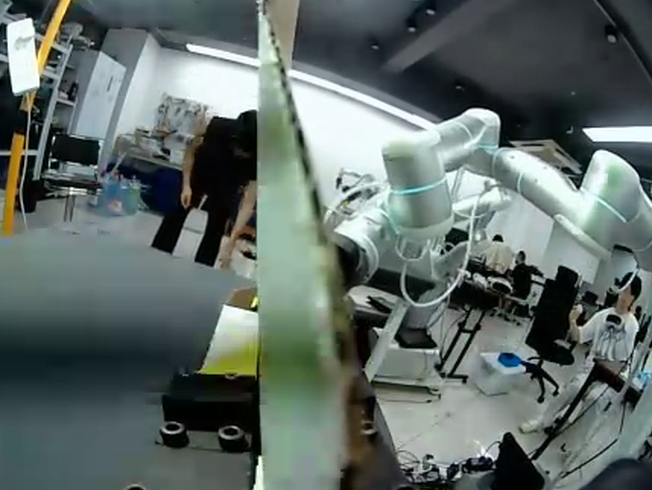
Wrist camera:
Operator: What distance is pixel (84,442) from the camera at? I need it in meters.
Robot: 0.17 meters
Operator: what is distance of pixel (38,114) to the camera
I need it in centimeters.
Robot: 220 centimeters
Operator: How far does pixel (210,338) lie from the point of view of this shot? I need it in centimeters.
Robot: 41 centimeters
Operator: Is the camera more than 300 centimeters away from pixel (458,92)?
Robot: yes
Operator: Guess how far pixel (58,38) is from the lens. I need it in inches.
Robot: 80 inches
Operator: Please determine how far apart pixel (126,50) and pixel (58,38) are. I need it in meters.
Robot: 1.45 meters
